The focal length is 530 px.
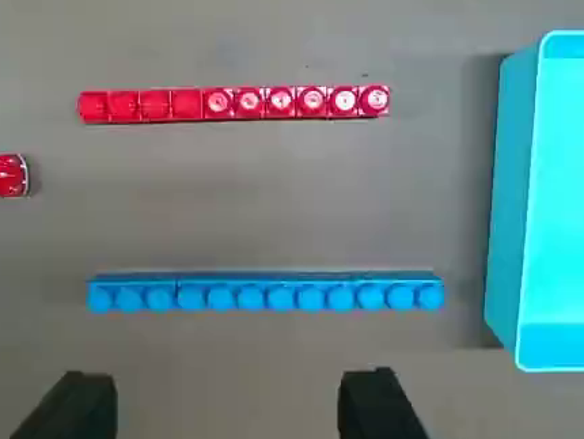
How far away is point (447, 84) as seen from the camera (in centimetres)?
55.1

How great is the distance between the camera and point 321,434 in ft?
2.012

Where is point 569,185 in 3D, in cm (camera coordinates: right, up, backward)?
(28.7, 3.5, -55.6)

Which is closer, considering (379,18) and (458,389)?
(379,18)

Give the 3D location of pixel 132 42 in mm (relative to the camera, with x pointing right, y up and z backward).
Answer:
(-165, 182, -530)

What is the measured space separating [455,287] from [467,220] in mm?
75

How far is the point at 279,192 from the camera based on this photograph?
0.564m

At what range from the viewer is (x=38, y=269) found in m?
0.570

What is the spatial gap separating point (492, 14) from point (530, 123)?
144mm

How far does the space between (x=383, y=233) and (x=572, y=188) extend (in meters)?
0.198

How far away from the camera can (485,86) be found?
55.3cm

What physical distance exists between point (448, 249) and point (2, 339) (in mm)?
514

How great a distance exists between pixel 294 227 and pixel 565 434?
1.325 feet

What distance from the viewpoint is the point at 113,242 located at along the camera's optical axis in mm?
568

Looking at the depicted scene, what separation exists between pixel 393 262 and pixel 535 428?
26.6 cm

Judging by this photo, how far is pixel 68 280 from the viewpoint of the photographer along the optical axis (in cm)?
57.4

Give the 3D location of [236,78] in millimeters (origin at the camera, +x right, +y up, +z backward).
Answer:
(-57, 146, -541)

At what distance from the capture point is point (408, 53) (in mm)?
543

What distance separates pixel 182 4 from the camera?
526mm
